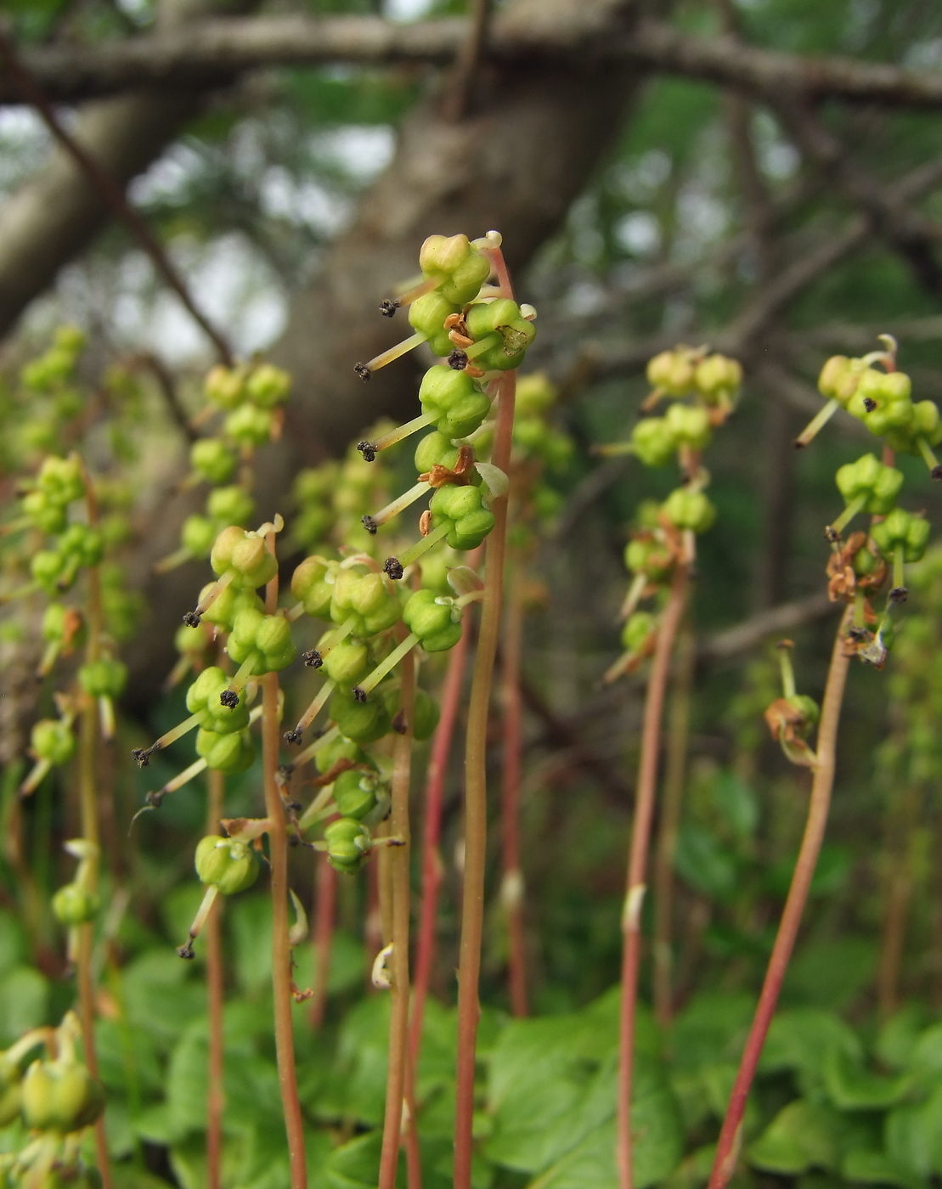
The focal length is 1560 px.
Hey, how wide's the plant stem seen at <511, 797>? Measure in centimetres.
In reality, the plant stem seen at <511, 797> is 0.2 cm wide.
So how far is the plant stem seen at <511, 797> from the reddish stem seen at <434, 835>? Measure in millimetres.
Going straight from the plant stem seen at <511, 797> to the reddish stem seen at <434, 835> covers 31 mm.
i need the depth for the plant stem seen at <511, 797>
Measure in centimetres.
From where the picture was taken, the plant stem seen at <511, 797> is about 22.0 cm away.
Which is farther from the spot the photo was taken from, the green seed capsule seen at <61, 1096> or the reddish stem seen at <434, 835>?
Comparing the green seed capsule seen at <61, 1096> with the reddish stem seen at <434, 835>, the object at greater depth is the reddish stem.
